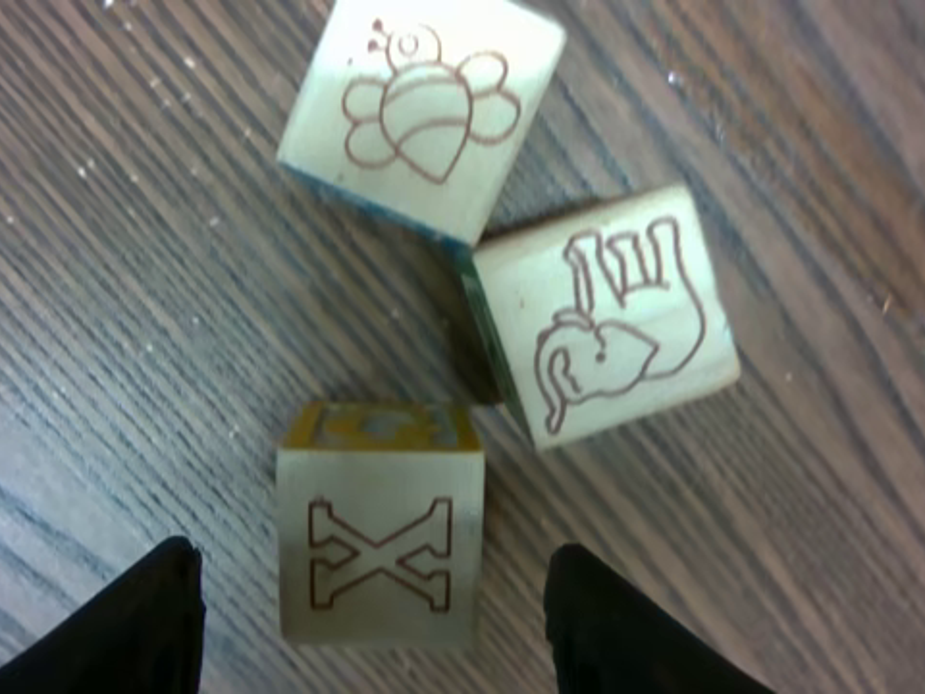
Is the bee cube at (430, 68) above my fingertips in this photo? yes
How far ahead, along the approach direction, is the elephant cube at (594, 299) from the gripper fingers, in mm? 8 millimetres
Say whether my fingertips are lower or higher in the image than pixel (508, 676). higher
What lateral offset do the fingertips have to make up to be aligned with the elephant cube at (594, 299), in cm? right 2.8 centimetres
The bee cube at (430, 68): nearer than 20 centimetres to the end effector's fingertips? yes
